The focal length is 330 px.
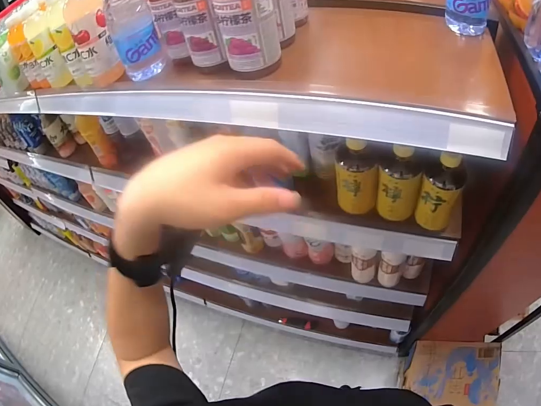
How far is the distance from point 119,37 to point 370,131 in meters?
0.380

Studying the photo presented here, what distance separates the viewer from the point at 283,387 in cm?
44.2

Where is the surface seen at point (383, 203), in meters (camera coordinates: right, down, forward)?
(0.181, 0.003, 0.507)

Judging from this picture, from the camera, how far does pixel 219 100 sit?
1.340ft

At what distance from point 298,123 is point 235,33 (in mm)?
131

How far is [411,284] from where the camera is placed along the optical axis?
30.96 inches

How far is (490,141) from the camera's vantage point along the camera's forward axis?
0.288m

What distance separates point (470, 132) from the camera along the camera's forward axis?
295 mm

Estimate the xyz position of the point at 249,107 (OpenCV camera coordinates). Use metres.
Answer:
(-0.027, -0.116, 0.389)

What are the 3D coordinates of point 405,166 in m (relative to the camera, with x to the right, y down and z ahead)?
(0.195, -0.052, 0.447)

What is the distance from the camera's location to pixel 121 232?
0.258 metres

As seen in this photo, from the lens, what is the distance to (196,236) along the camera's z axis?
336 millimetres

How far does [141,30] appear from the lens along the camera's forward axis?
41.4 centimetres

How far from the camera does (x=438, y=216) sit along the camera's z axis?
0.463 meters
